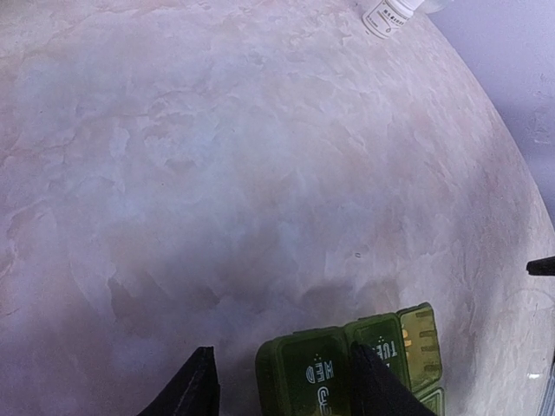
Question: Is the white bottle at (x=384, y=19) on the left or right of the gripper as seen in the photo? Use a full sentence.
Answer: Measured against the claw, the white bottle at (x=384, y=19) lies right.

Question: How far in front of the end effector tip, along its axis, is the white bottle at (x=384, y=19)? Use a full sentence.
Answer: The forward distance from the fingertips along the tool axis to the white bottle at (x=384, y=19) is 22.2 centimeters.

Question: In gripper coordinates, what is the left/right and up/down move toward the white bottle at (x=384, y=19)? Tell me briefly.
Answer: Go 9.7 centimeters to the right and 14.0 centimeters up.

